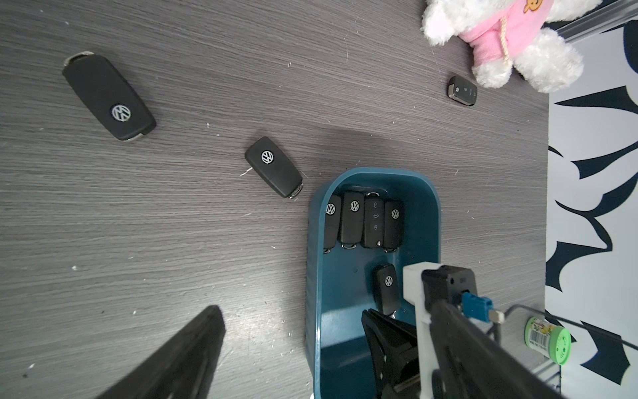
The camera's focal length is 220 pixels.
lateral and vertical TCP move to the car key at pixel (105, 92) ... Left: 18 centimetres, then up: 7 centimetres
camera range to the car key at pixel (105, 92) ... 18 centimetres
